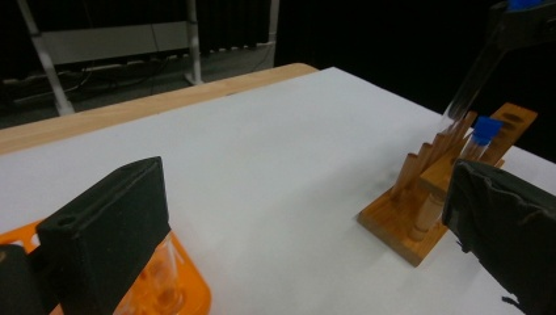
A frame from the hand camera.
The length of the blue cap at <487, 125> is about 2.2 cm.
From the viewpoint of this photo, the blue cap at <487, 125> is 21.6 cm away.
